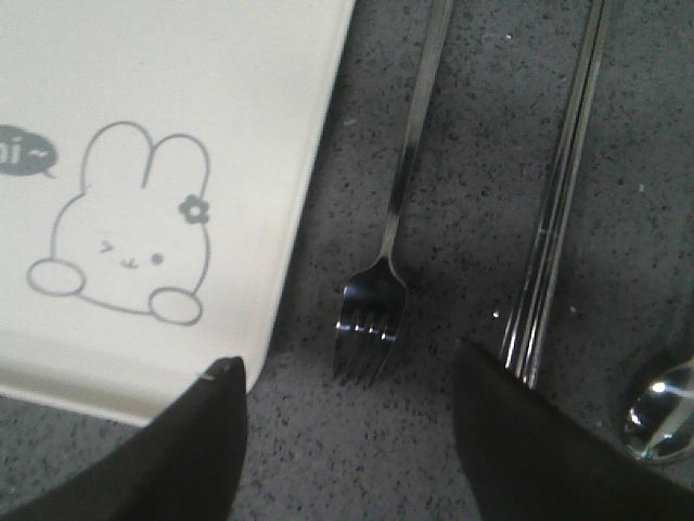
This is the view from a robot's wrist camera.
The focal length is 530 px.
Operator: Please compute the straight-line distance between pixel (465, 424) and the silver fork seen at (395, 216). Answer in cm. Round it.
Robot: 12 centimetres.
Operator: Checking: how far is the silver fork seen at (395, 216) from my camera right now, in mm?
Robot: 215 millimetres.
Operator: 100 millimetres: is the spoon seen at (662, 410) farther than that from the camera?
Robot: Yes.
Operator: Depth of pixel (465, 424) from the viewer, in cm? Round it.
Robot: 11 centimetres.
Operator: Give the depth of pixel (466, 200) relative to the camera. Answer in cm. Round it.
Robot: 22 centimetres.
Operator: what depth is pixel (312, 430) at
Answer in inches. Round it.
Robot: 9 inches.
